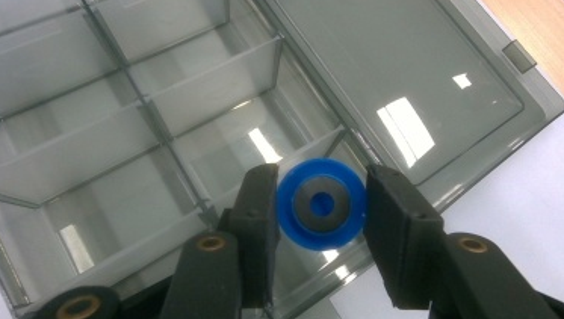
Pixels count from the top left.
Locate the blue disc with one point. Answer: (321, 204)
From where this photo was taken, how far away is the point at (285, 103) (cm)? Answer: It's 17.6 cm away.
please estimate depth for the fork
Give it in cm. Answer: I can't tell, because I don't see any fork.
